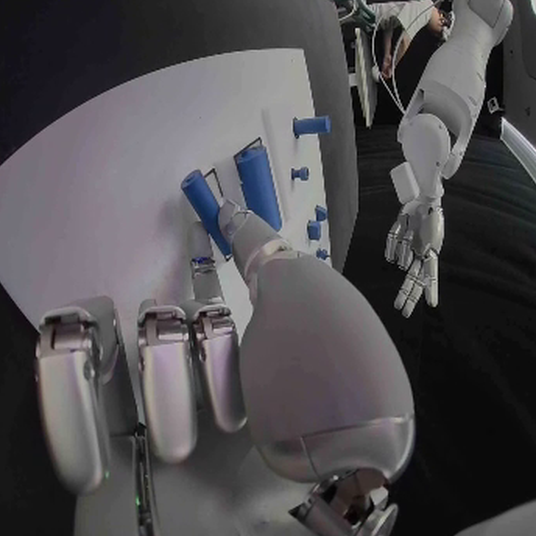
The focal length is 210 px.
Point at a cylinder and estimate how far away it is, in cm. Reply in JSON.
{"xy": [253, 165], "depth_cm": 14.9}
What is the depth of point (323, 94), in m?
0.33
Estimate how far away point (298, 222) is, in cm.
27.6
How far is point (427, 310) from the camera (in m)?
0.72
